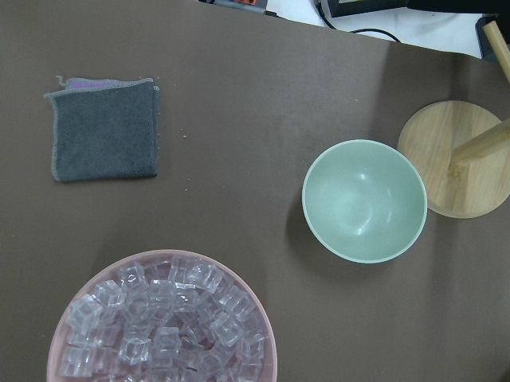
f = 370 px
The breadth of the pale green bowl is about 5 inches.
As far as I can tell, the pale green bowl is 17 inches from the camera.
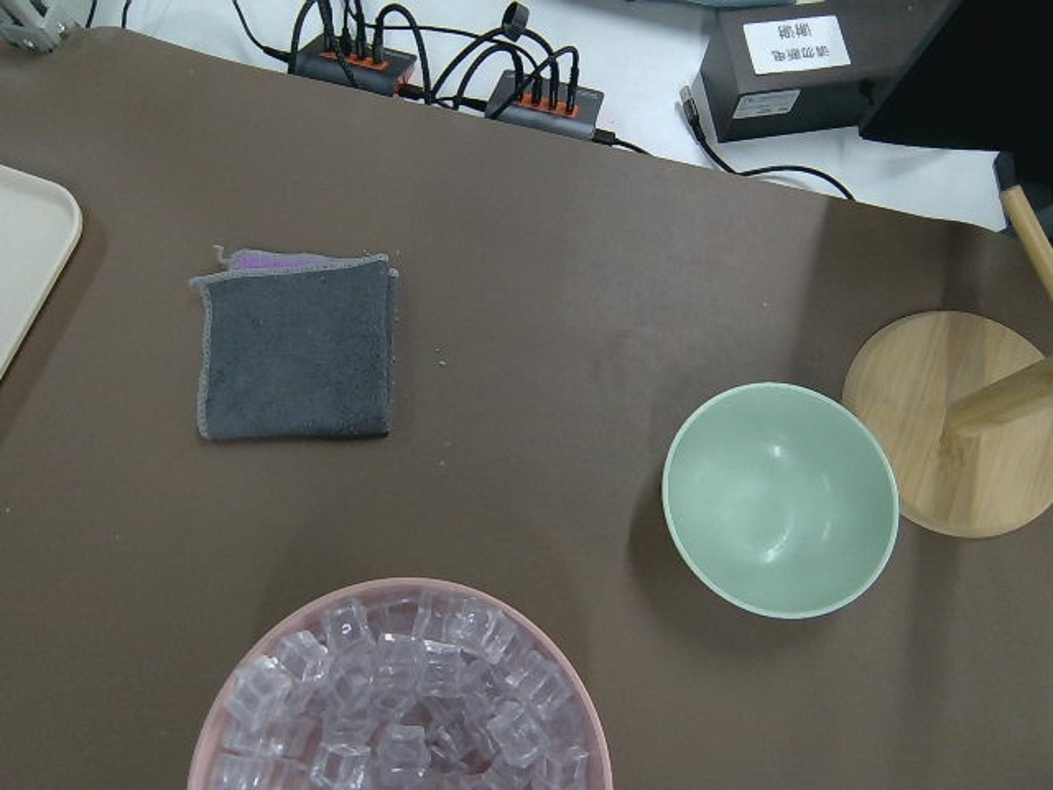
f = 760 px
As far as I can tell, the pale green bowl is 19 inches from the camera.
